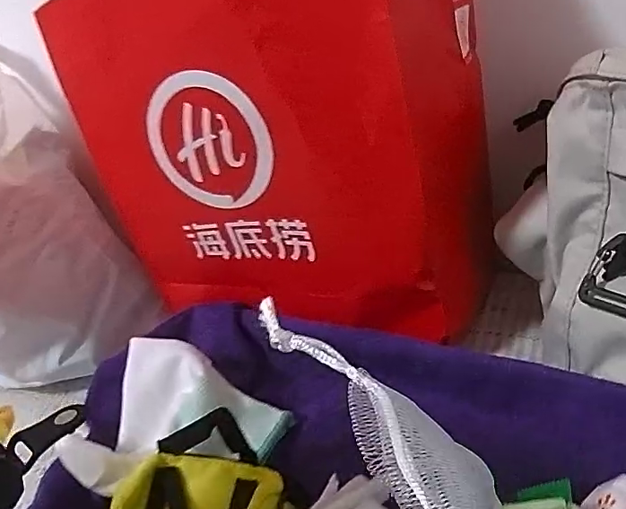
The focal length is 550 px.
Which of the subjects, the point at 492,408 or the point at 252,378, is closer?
the point at 492,408

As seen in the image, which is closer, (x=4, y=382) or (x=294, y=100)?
(x=294, y=100)

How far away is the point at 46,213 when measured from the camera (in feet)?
1.24

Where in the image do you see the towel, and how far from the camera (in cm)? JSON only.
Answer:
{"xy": [546, 413], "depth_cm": 24.7}

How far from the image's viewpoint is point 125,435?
0.988 ft

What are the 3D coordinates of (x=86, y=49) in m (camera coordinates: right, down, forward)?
(-0.140, -0.126, 0.296)

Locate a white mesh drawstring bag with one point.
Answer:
[418,467]

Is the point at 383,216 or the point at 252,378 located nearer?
the point at 383,216

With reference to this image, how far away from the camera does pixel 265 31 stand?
24.3cm

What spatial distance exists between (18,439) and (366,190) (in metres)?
0.19

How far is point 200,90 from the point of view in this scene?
0.906 ft

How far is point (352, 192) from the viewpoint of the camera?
270mm

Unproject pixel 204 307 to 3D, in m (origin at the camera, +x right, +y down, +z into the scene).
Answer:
(-0.076, 0.033, 0.378)

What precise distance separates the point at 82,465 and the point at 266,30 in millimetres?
238

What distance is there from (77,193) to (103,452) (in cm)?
21.9

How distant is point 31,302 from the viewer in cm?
37.1

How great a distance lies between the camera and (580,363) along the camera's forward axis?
0.25m

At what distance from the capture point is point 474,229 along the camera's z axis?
1.076ft

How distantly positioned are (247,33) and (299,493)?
22.4cm
